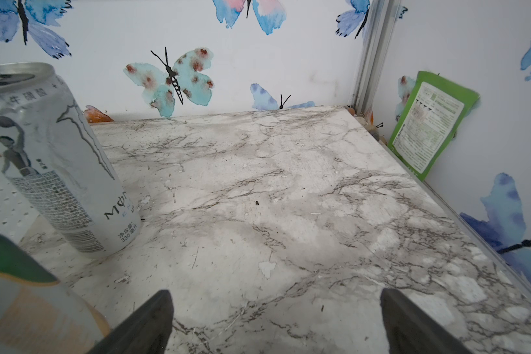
Reaching the tall silver can @ <22, 120> means the fingers travel 15 cm to the left, 6 cm up and 6 cm forward.
